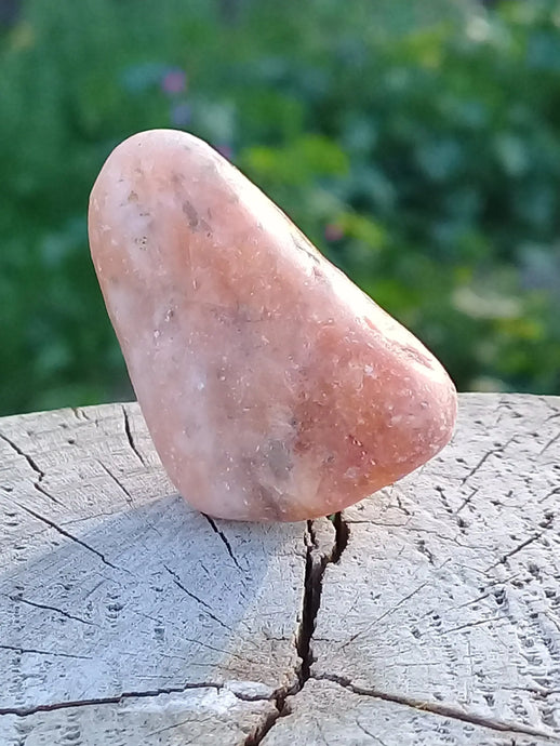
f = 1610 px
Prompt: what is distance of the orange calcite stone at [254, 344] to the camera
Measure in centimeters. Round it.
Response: 12 cm, roughly.

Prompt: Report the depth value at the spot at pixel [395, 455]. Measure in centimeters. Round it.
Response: It's 13 cm away.

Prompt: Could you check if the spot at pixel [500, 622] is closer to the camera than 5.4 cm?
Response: no

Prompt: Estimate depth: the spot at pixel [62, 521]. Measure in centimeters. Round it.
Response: The camera is 13 cm from the spot at pixel [62, 521].

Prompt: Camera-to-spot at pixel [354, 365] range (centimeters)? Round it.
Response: 12 cm or so.

